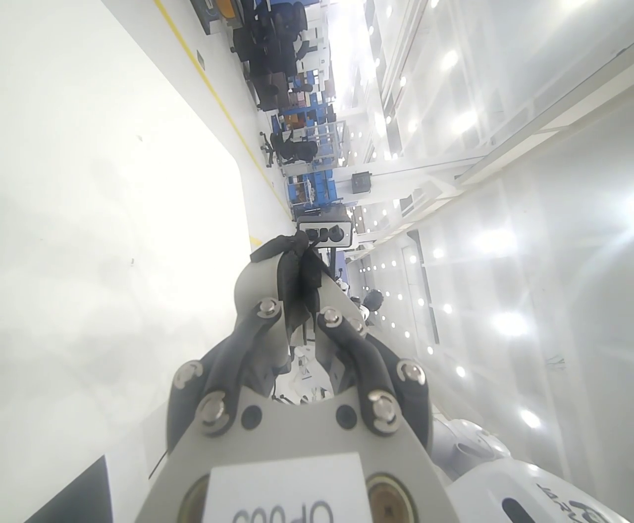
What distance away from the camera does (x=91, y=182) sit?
271mm

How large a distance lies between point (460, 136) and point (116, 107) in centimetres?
727.6

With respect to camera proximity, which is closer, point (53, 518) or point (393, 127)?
point (53, 518)

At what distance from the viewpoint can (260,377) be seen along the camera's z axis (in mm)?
80

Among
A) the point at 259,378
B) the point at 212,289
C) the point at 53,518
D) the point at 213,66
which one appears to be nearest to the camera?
the point at 259,378

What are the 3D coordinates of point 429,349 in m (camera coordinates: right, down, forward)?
(3.794, 2.732, 6.702)

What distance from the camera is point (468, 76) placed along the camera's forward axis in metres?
4.896

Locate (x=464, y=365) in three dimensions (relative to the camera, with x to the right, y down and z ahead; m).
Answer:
(4.089, 2.698, 5.653)

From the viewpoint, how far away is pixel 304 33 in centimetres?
343.7

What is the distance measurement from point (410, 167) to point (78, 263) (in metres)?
7.399

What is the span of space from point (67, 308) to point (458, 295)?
7123 millimetres

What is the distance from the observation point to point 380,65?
6399 mm

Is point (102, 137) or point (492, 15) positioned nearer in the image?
point (102, 137)

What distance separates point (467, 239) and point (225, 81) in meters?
6.151

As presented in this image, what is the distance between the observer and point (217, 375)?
0.067 m

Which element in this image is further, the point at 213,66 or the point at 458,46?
the point at 458,46

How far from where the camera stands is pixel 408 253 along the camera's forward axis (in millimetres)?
7438

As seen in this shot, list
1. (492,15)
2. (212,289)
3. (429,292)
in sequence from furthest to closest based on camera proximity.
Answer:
(429,292) > (492,15) > (212,289)

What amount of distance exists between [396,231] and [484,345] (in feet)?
13.420

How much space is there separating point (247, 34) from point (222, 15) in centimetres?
101.1

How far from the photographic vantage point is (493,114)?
457.9cm

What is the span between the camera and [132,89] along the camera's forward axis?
36.1cm

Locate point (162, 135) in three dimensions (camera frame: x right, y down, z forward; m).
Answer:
(-0.271, -0.237, 0.420)
